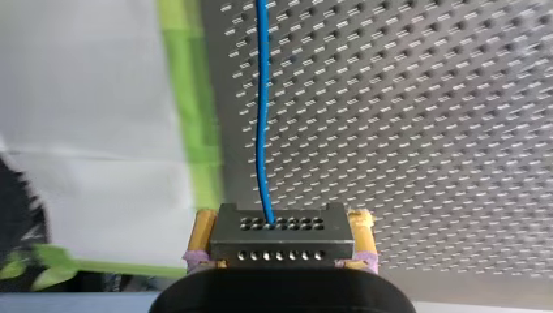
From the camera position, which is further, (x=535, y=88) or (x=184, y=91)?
(x=184, y=91)

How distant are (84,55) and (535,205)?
474 mm

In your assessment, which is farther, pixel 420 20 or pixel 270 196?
pixel 270 196

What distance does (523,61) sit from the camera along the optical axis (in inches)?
12.38

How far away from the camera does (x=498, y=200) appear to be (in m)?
0.401

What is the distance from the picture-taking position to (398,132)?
0.379m

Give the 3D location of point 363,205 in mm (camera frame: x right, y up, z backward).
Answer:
(95, -42, -439)

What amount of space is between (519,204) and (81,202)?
515 millimetres

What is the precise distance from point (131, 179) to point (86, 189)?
2.96 inches

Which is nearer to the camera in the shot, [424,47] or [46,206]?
[424,47]

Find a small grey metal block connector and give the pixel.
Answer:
(281,252)

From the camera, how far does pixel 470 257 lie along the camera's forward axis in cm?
43.4

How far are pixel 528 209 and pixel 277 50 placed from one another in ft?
0.985

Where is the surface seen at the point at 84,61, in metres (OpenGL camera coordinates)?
(-0.192, 0.105, -0.391)

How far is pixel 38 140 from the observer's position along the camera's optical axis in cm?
47.2

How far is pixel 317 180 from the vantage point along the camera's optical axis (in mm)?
432

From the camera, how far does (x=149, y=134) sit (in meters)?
0.425

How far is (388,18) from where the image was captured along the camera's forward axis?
1.059 ft
